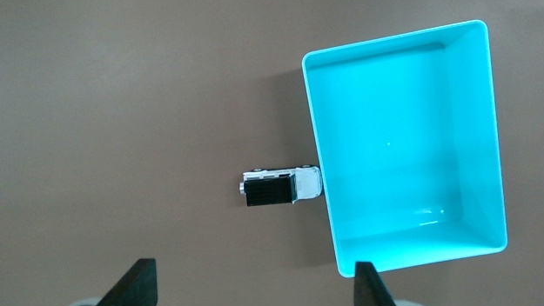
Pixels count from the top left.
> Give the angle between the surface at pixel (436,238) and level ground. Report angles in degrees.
90 degrees.
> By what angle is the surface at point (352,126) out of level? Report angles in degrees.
1 degree.
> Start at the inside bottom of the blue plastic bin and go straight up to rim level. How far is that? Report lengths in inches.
3.7 inches.
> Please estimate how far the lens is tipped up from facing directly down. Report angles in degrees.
10 degrees.
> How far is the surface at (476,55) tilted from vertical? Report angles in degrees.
4 degrees.
